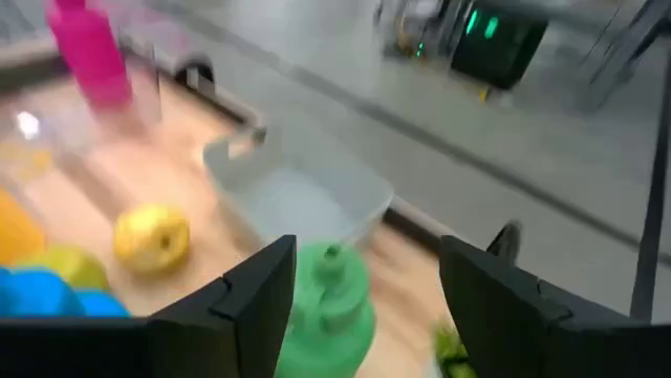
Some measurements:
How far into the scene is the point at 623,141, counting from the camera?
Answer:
~226.6 centimetres
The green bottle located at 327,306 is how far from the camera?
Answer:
~17.1 centimetres
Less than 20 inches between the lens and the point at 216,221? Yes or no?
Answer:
yes
